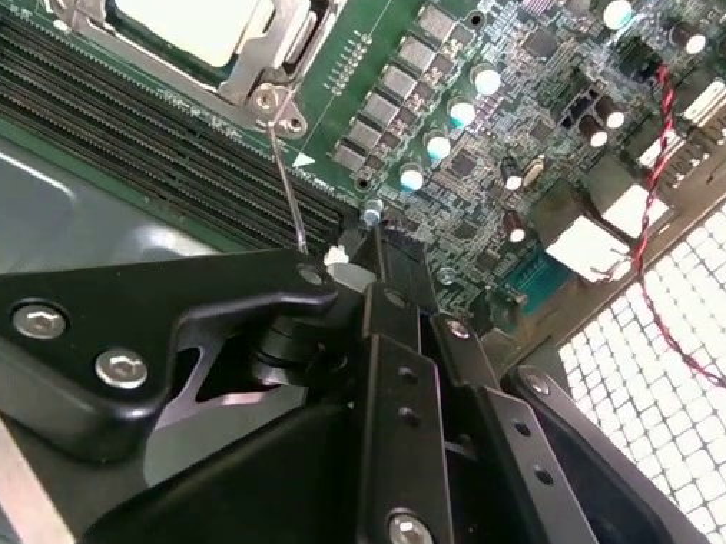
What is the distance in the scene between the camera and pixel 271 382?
0.112 metres

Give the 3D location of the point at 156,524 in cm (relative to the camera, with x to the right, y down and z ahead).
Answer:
(-2.2, 2.7, 5.9)

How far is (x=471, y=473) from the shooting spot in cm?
8.9

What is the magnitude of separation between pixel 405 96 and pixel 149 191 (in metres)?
0.103

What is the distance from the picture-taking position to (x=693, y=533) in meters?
0.093

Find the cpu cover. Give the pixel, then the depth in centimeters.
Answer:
(268, 55), 18.1 centimeters

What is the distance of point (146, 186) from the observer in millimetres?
215

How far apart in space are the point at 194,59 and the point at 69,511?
0.517ft

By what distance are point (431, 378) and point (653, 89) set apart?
0.468 feet

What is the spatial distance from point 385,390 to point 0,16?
0.590 ft

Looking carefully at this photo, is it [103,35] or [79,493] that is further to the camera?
[103,35]

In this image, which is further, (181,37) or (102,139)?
(102,139)

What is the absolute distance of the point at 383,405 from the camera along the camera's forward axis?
3.30 inches

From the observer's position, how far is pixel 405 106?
7.59 inches

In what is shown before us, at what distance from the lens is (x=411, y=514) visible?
0.220 feet

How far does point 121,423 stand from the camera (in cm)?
6.8

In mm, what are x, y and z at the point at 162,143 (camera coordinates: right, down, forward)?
(-73, -46, 205)

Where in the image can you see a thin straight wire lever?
(288, 188)

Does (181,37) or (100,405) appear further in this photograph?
(181,37)
